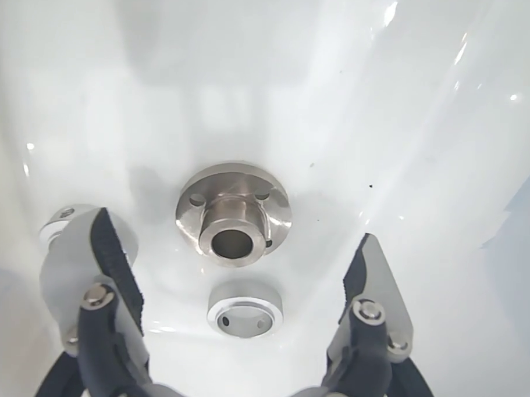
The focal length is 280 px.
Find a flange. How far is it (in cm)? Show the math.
Location: (234, 211)
Opposite edges: (195, 248), (273, 177)
Span in pixels = √((273 - 195)² + (248 - 177)²) = 105 px
True span ≈ 4.8 cm
Depth = focal length · true span / span in pixels = 280 · 4.8 / 105 = 12.8 cm
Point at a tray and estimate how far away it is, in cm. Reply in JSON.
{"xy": [220, 36], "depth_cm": 9.6}
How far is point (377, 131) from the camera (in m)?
0.114
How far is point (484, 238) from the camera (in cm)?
14.7
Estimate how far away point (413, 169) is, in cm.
12.4
